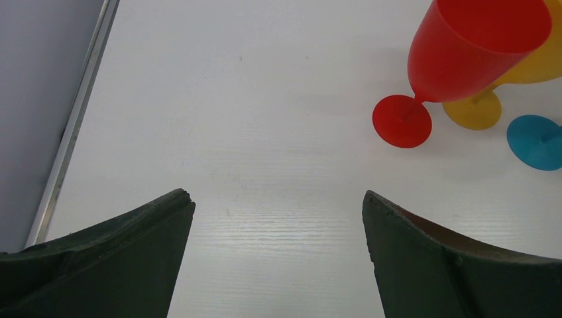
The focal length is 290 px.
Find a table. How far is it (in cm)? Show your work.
Pixel: (266, 133)
Opposite edges: (71, 159), (517, 159)
Apparent span = 517 - 71 = 446 px
Real span ≈ 54.3 cm
Distance from the camera = focal length · real span / apparent span = 290 · 54.3 / 446 = 35.3 cm
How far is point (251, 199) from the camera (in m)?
0.329
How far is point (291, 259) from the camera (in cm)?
30.6
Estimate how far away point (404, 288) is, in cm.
9.5
